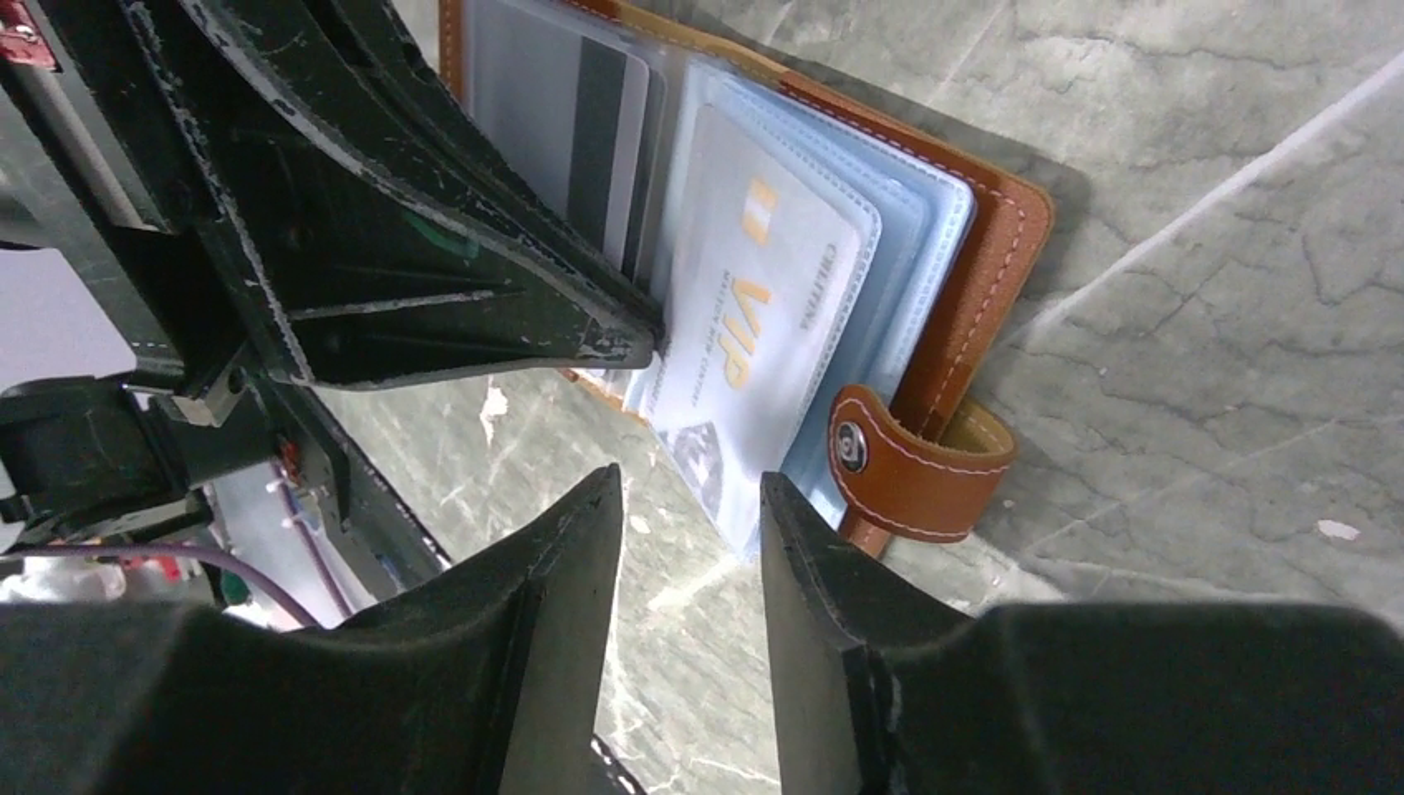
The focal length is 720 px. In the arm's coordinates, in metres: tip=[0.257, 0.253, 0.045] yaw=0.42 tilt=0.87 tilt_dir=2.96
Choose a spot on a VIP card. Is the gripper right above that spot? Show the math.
VIP card: at (745, 323)
Going straight down, the gripper lands at: (751, 451)
Error right in the picture ≈ -0.004 m
Error up in the picture ≈ 0.029 m
Picture right, in the arm's axes = (cos(yaw), sin(yaw)) = (cos(0.42), sin(0.42)) = (0.913, 0.408)
Picture up, in the arm's axes = (-sin(yaw), cos(yaw)) = (-0.408, 0.913)
Move = error right × picture right + error up × picture up = -0.004 × (0.913, 0.408) + 0.029 × (-0.408, 0.913) = (-0.015, 0.025) m
Target = tip + move = (0.257, 0.253) + (-0.015, 0.025) = (0.242, 0.278) m
Distance to move = √((-0.015)² + 0.025²) = 0.029 m
Lined up (within 0.02 m)? 0.029 ≥ 0.02, so no
